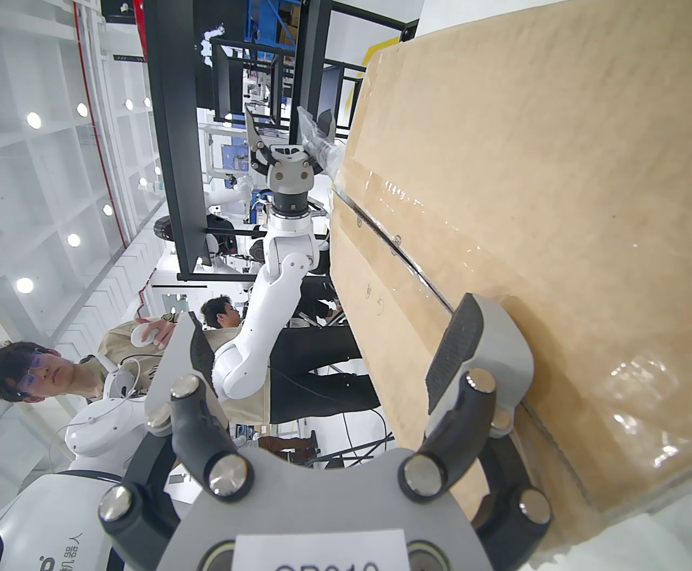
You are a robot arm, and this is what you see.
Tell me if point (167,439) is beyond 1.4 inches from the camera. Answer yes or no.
yes
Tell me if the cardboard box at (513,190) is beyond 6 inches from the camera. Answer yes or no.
no
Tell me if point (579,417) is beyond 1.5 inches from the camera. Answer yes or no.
yes
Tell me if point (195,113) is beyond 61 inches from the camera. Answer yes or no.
no
